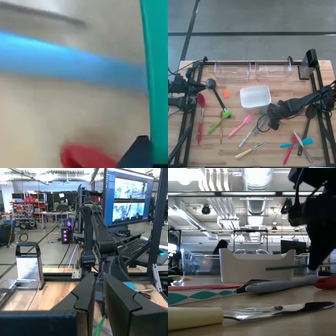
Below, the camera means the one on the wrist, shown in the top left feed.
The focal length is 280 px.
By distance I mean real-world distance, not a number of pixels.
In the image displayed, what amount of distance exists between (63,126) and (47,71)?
1.14 inches

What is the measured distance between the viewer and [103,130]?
0.14m

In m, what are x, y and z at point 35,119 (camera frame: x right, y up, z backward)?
(-0.024, -0.018, -0.152)

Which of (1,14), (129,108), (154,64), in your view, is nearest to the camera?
(154,64)

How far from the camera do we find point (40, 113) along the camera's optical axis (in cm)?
15.1

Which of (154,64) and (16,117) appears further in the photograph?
(16,117)

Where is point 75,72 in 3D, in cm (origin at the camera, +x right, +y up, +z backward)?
(-0.3, 0.5, -13.6)

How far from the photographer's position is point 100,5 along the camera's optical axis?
14.3cm

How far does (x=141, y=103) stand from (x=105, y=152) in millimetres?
30

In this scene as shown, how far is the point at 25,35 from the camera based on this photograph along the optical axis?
15.6cm

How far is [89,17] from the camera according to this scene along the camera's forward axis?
0.14 m

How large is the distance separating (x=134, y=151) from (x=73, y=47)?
0.237 ft

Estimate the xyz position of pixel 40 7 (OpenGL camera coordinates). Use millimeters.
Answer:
(-21, 39, -153)

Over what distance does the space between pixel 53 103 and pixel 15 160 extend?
37 mm

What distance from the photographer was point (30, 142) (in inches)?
6.00

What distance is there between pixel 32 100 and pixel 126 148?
0.179 feet

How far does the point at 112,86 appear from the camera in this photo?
0.13 metres

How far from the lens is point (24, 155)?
153mm

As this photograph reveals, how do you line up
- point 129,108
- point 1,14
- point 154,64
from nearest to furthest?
1. point 154,64
2. point 129,108
3. point 1,14

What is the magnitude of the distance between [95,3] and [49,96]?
52 mm

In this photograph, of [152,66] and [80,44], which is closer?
[152,66]

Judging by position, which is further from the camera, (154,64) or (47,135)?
(47,135)

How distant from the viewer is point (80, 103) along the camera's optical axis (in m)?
0.14
